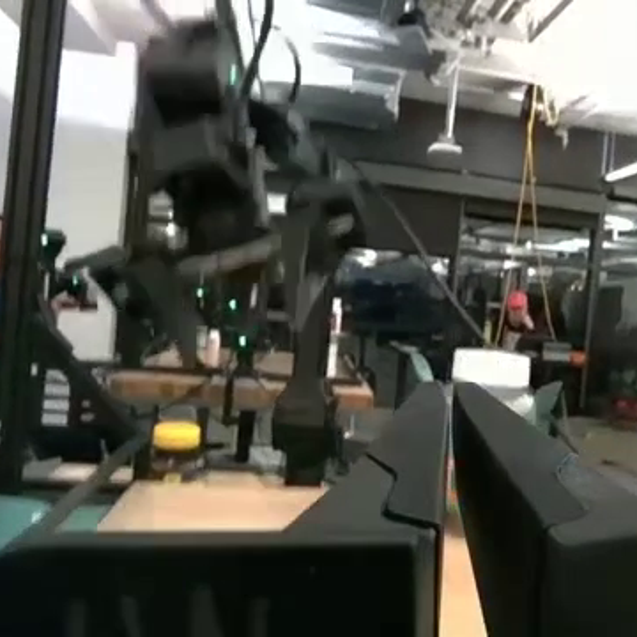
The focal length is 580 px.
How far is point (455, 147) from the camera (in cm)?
444.8
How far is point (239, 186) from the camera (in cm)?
38.2
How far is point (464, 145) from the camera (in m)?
4.471
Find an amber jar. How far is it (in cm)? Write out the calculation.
Pixel: (179, 450)
Opposite edges: (153, 452), (200, 452)
Size in pixels = 200 - 153 = 47 px
Actual size ~ 4.9 cm
Distance = focal length * actual size / size in pixels = 580 * 4.9 / 47 = 60.5 cm
